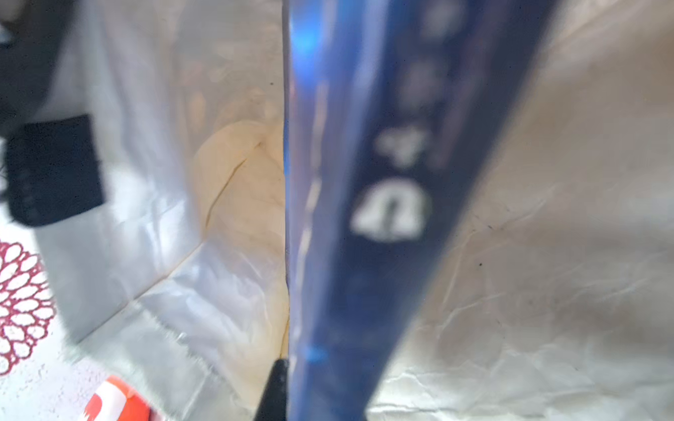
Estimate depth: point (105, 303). 5.9 in.
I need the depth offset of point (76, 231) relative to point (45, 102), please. 1.3 in.
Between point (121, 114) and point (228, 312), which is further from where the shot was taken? Point (228, 312).
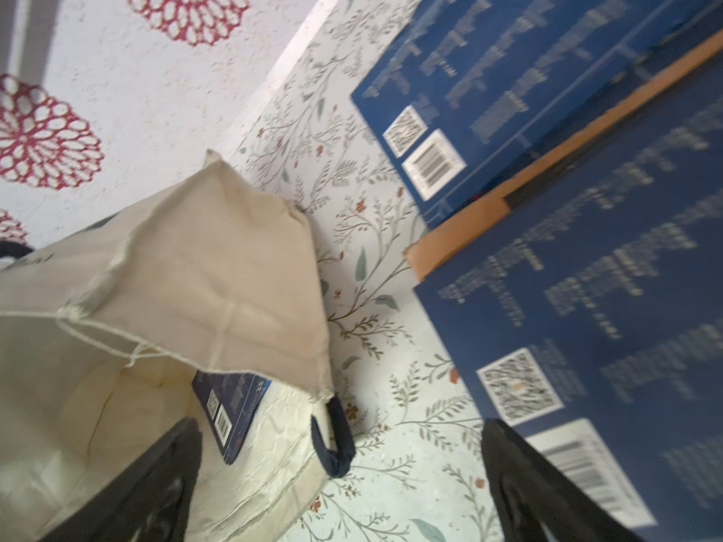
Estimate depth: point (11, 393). 9.4 in.
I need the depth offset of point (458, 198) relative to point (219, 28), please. -10.0 in.
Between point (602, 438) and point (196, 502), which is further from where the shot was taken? Point (196, 502).
